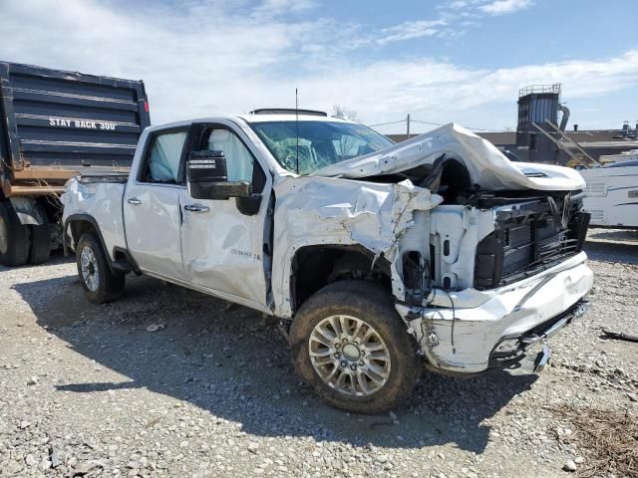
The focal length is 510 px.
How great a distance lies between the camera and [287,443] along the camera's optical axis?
3.02 metres

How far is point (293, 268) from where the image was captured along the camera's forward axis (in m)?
3.48

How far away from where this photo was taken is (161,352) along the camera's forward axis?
4434 millimetres

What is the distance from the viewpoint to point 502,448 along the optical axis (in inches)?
116

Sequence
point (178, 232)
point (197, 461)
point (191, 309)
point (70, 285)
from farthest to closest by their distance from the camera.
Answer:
point (70, 285)
point (191, 309)
point (178, 232)
point (197, 461)

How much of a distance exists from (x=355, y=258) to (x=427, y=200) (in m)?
0.77

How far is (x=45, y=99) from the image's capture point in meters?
8.08

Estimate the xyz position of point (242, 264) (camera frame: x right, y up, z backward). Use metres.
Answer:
(-0.57, -0.19, -3.79)

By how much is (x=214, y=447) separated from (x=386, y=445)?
1.01 meters

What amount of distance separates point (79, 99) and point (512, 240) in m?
7.77

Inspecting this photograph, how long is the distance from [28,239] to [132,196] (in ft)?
13.9

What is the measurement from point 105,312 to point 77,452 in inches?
113

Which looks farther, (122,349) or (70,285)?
(70,285)

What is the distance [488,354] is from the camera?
9.22ft

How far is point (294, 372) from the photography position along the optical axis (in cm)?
394

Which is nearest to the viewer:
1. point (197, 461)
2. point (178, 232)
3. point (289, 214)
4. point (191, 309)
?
point (197, 461)

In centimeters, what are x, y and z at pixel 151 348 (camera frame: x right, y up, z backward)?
(-150, -98, -454)

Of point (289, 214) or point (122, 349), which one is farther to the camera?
point (122, 349)

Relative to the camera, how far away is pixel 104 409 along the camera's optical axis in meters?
3.41

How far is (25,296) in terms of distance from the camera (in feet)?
20.8

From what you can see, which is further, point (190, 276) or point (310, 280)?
point (190, 276)

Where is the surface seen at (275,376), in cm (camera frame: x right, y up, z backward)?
(-33, -106, -390)

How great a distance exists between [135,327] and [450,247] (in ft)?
11.5
